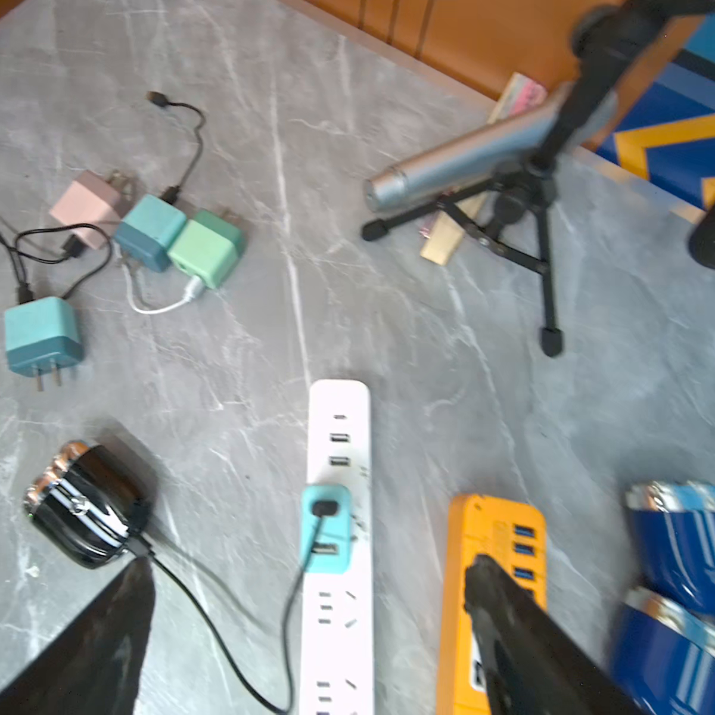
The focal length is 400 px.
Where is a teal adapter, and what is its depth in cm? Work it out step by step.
Position in the image: (43, 341)
Endpoints: (31, 301), (49, 372)
Apparent size = sqrt((49 - 31)**2 + (372 - 301)**2) = 73 px
True size ~ 5.0 cm
Depth = focal length * true size / apparent size = 400 * 5.0 / 73 = 27.4 cm
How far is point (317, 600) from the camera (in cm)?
23.4
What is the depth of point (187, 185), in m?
0.356
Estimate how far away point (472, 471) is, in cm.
28.2
